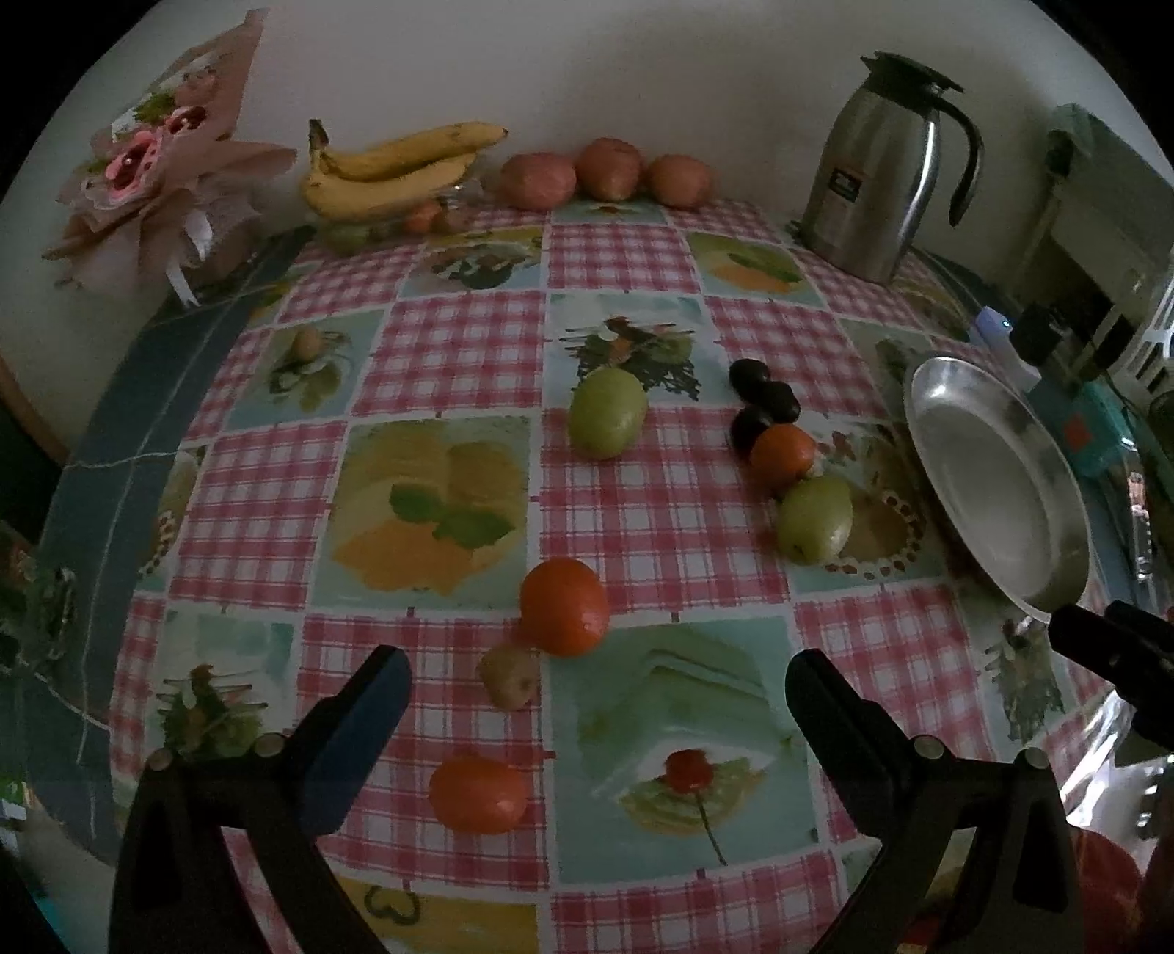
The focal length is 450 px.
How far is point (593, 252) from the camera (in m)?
0.35
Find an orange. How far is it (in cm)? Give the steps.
Position in the image: (564, 601)
Edge pixels: (564, 558), (564, 655)
Span in pixels = 655 - 558 = 97 px
Physical span ≈ 3.9 cm
Distance from the camera = focal length * physical span / span in pixels = 450 * 3.9 / 97 = 18.1 cm
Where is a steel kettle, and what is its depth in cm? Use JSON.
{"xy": [870, 177], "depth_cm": 28.6}
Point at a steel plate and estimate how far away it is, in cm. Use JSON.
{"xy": [963, 448], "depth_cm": 26.8}
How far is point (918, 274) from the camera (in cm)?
41.2
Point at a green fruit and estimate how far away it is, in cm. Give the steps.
Position in the image: (609, 402)
Edge pixels: (571, 404), (642, 424)
Span in pixels = sqrt((642 - 571)^2 + (424 - 404)^2) = 74 px
Physical span ≈ 3.8 cm
Distance from the camera = focal length * physical span / span in pixels = 450 * 3.8 / 74 = 23.1 cm
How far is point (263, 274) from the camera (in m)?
0.35
